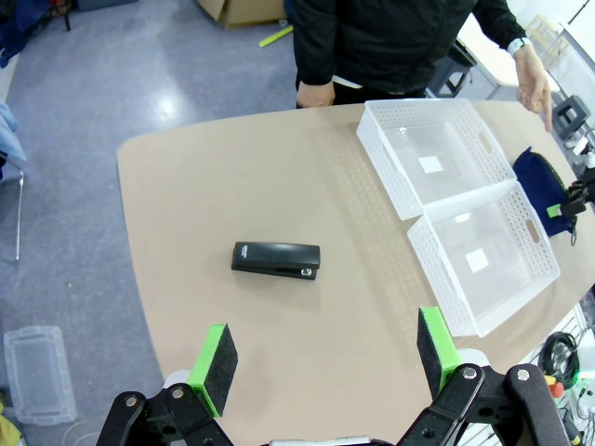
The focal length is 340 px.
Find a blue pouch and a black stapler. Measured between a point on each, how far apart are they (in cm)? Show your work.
Blue pouch: at (544, 188), depth ~ 64.3 cm
Black stapler: at (275, 259), depth ~ 42.7 cm
Difference across the image ~ 62.0 cm
Depth difference = 64.3 - 42.7 = 21.6 cm
Straight-line distance = sqrt(difference across the image**2 + depth difference**2) = sqrt(62.0**2 + 21.6**2) = 65.7 cm
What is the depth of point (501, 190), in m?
0.589
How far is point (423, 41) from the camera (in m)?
0.620
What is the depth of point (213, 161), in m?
0.517
